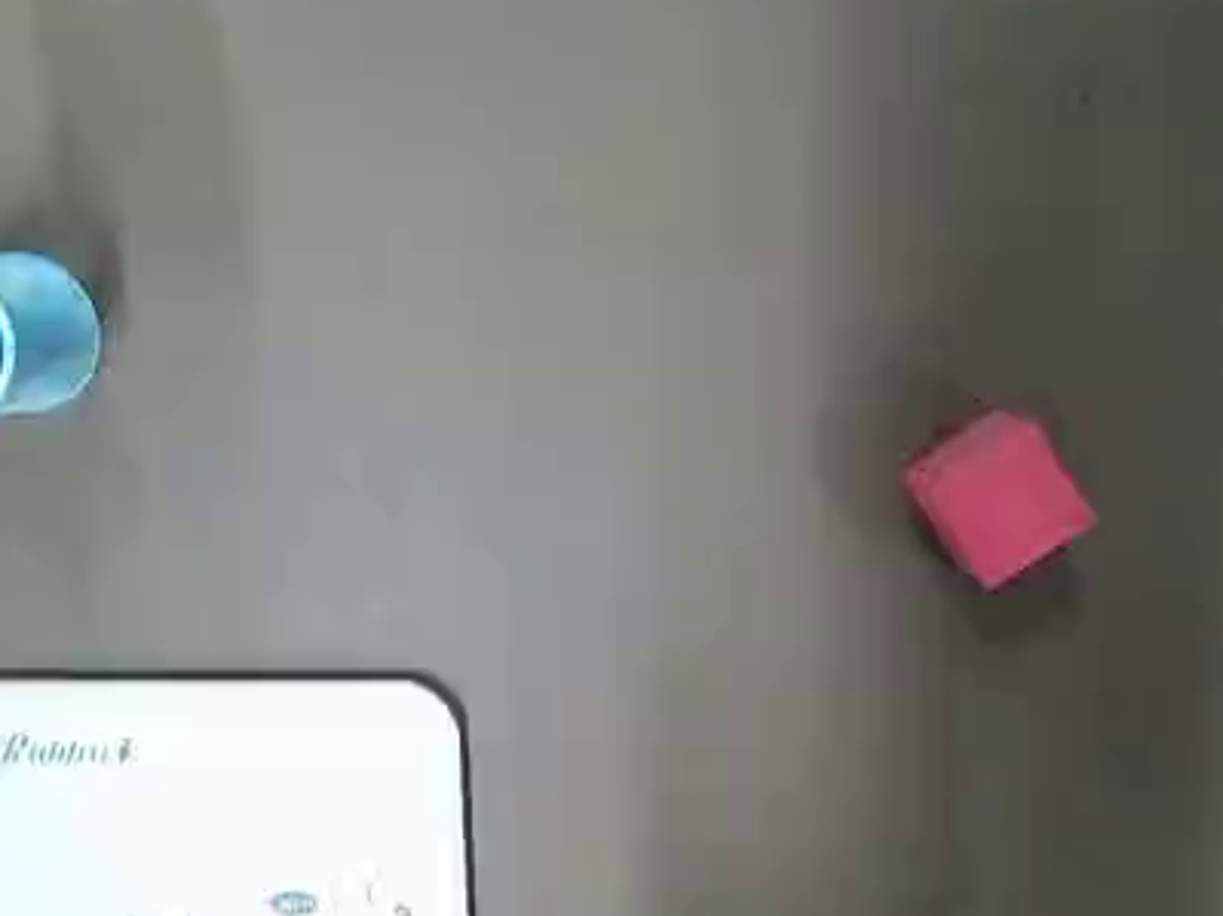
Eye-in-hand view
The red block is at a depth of 56.0 centimeters.
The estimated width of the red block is 6.3 centimeters.
